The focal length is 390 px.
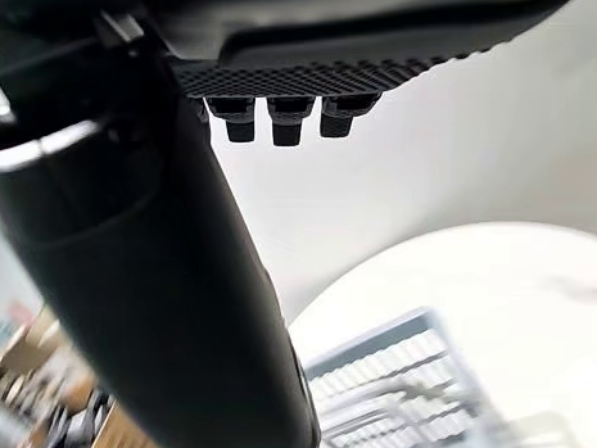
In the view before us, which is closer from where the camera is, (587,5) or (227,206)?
(227,206)

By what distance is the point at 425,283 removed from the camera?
30.46 inches

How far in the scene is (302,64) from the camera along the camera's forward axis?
64 mm

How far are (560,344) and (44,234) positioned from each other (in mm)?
610

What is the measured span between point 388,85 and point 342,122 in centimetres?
6.9

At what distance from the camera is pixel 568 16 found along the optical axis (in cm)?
64.4

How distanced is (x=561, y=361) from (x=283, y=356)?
553mm

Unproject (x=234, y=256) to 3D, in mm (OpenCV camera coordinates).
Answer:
(-10, 5, 61)

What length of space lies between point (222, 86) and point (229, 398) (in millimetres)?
59

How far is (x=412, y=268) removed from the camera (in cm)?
83.4

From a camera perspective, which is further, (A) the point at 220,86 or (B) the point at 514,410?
(B) the point at 514,410

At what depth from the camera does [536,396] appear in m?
0.498

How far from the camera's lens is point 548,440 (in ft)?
1.494

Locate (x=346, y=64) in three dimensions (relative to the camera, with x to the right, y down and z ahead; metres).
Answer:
(0.008, -0.028, 0.068)

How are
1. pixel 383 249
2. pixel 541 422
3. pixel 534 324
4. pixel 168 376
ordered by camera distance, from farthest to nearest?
pixel 383 249 → pixel 534 324 → pixel 541 422 → pixel 168 376

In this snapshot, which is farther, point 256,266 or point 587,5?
point 587,5

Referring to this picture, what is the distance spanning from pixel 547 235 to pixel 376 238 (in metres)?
0.306

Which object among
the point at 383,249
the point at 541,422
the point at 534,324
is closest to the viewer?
the point at 541,422

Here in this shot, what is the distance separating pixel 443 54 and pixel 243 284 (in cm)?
5.0

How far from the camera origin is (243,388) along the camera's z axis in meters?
0.067

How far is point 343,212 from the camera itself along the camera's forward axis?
83.6cm

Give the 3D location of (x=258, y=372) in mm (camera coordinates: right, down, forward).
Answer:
(-7, 26, 68)

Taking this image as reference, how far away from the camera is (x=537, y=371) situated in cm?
51.7
